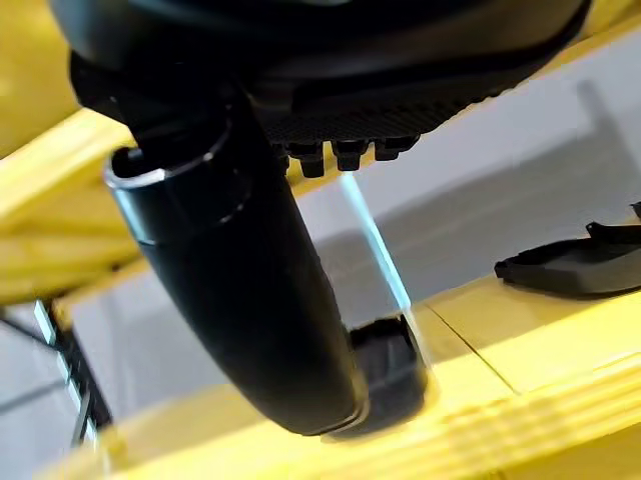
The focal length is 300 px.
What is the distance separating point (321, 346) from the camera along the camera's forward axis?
0.246 feet

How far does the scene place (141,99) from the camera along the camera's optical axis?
0.162 ft

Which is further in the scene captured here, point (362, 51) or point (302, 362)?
point (302, 362)

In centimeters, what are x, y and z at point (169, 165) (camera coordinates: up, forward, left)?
(1.4, 5.1, 2.5)

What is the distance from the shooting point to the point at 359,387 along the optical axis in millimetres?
90

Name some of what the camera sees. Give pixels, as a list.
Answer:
- shelf (463, 382)

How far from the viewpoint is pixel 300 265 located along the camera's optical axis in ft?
0.22

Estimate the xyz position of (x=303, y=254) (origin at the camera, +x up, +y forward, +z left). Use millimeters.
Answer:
(-1, 68, 3)

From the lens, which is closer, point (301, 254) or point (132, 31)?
point (132, 31)

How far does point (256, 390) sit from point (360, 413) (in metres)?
0.04

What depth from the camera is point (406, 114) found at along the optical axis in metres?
0.06

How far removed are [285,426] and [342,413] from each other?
0.054ft

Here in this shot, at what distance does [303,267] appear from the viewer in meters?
0.07

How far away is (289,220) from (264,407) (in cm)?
5.2

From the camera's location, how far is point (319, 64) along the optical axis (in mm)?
48

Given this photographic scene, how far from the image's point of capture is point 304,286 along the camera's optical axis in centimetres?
6.8

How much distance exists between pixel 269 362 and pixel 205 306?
2.1 centimetres
